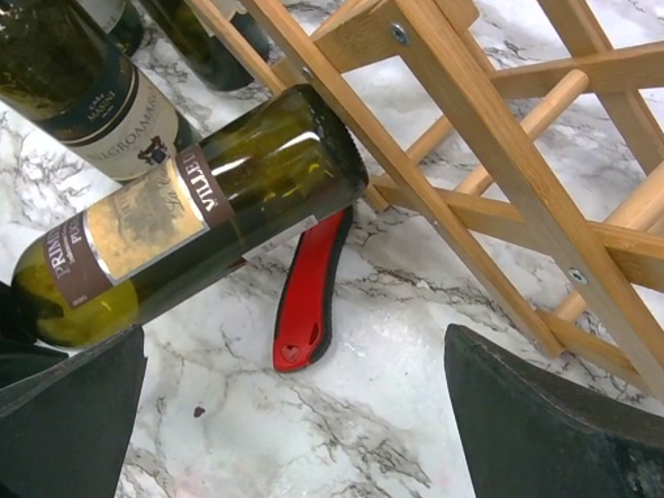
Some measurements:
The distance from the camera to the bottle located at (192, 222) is 26.1 centimetres.
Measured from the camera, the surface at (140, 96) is 33.6 centimetres away.
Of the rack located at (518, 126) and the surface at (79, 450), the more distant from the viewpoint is the rack located at (518, 126).
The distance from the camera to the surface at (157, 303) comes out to 28.1 centimetres.
